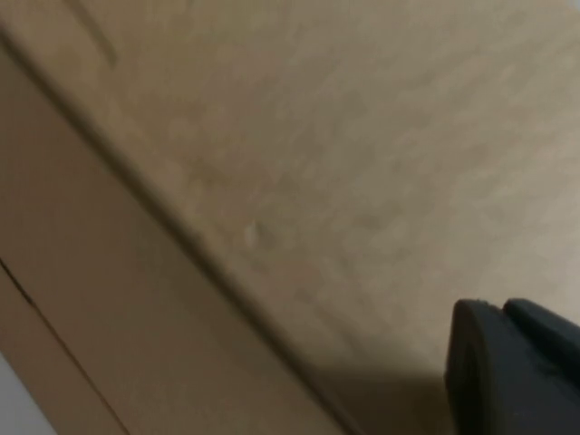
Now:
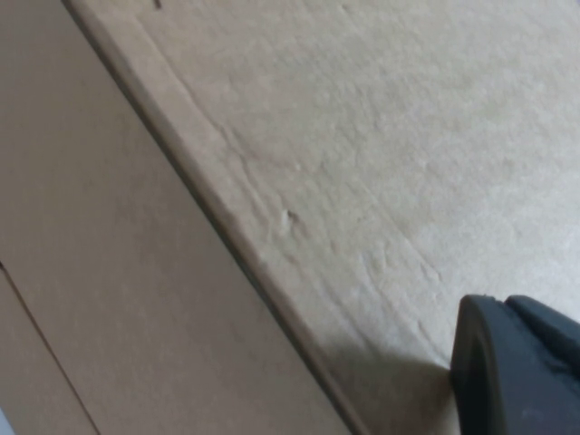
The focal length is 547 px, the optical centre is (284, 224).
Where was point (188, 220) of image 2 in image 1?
[162, 247]
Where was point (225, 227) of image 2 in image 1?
[193, 247]
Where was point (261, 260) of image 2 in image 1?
[230, 272]
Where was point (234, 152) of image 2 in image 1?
[196, 178]
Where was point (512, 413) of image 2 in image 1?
on the gripper
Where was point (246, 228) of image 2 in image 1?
[212, 245]
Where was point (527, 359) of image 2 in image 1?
on the gripper
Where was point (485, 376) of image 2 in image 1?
on the gripper
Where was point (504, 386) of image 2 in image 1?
on the gripper
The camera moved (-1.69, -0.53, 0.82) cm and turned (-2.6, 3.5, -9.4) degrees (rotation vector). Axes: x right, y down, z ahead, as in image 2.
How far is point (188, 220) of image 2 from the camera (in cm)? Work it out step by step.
Same point in image 1: (162, 247)
Lens distortion: small
With the camera's turn undone = (162, 247) rotated by (2.6, -3.5, 9.4) degrees = (126, 199)
Shift in x = 126 - 188 = -62 px
Pixels from centre = 126 - 284 = -158 px
Depth = (focal length * move right - pixels from centre * move ahead) / shift = (547 * (-1.69) - (-158) * 0.82) / (-62) = (-924.43 - (-129.56)) / (-62) = -794.87 / (-62) = 12.8 cm
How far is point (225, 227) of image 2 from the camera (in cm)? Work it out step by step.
Same point in image 1: (193, 247)
Lens distortion: small
With the camera's turn undone = (193, 247) rotated by (2.6, -3.5, 9.4) degrees = (158, 204)
Shift in x = 158 - 225 = -67 px
Pixels from centre = 158 - 284 = -126 px
Depth = (focal length * move right - pixels from centre * move ahead) / shift = (547 * (-1.69) - (-126) * 0.82) / (-67) = (-924.43 - (-103.32)) / (-67) = -821.11 / (-67) = 12.3 cm
